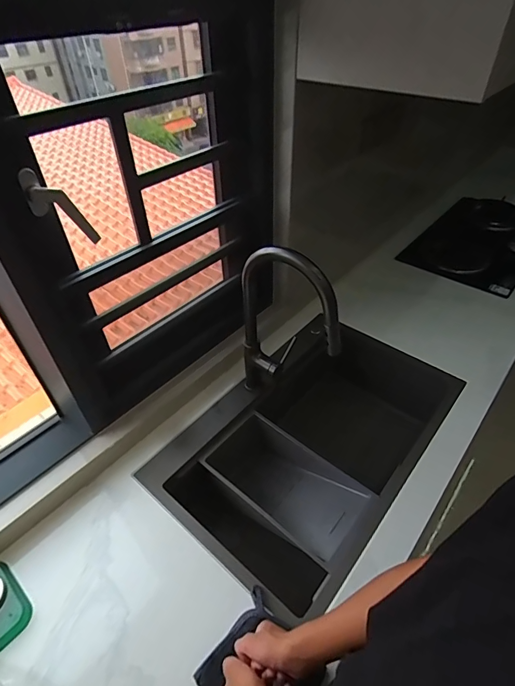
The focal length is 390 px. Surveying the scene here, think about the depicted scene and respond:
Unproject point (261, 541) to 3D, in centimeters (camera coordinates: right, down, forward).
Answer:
(0.9, 46.0, 90.8)

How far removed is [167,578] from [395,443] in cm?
74.4

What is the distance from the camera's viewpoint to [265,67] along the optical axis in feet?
2.53

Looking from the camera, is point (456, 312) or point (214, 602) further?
point (456, 312)

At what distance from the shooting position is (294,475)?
97.8cm

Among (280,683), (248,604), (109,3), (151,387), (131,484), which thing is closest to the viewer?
(109,3)

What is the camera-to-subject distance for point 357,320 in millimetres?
1371

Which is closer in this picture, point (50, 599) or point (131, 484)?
point (50, 599)

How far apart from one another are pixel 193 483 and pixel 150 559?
0.19 metres

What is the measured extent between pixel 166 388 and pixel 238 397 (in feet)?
0.62

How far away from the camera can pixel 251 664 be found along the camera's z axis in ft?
1.93

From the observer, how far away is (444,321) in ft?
4.48

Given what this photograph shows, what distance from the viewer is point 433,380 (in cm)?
122.8

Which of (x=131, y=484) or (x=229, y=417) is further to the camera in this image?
(x=229, y=417)

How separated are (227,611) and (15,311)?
63.0cm

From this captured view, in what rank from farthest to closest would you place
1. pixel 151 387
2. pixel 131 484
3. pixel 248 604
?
pixel 151 387, pixel 131 484, pixel 248 604

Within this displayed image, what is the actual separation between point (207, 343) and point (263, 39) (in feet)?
2.20

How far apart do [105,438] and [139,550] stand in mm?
262

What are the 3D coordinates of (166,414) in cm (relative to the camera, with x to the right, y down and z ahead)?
(-23.3, 18.2, 100.0)

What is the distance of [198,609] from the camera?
2.261 ft

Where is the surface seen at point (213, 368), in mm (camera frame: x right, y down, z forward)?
(-120, 69, 1068)

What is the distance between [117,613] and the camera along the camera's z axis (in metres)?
0.69

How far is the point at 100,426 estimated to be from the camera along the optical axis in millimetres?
868
